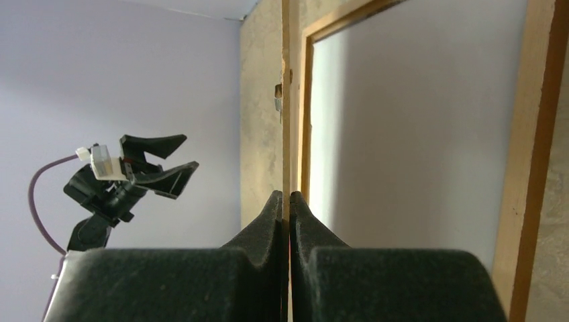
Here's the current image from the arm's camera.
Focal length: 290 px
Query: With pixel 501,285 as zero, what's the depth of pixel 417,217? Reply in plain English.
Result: Around 72 mm, I think.
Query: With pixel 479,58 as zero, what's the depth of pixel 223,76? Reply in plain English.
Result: Around 690 mm, I think.
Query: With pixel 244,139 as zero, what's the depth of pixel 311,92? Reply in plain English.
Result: Around -387 mm, I think.
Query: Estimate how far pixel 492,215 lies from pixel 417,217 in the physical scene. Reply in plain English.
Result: Around 73 mm, point to point.
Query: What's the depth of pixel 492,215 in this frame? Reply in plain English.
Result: I'd estimate 219 mm.
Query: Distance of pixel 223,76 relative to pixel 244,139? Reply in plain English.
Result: The distance is about 224 mm.
